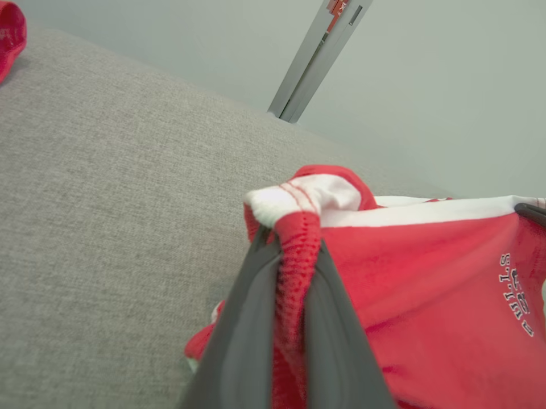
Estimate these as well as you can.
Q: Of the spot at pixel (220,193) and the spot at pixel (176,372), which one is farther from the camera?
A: the spot at pixel (220,193)
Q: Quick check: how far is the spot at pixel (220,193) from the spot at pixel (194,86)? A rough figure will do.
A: approximately 15 cm
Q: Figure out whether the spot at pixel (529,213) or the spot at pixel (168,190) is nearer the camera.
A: the spot at pixel (168,190)
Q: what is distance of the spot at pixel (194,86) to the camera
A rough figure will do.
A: approximately 27 cm
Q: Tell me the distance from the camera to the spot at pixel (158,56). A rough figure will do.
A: approximately 52 cm
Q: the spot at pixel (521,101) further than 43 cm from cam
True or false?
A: true
